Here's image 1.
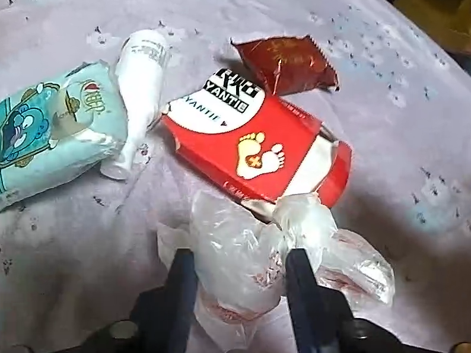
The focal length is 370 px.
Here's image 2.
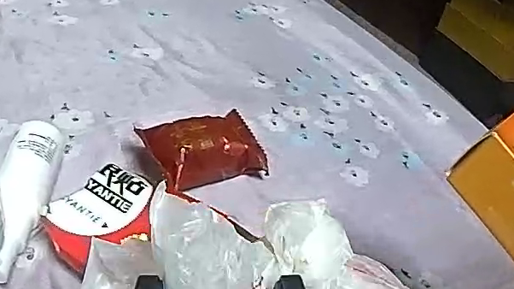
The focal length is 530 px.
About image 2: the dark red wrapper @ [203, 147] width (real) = 39 millimetres
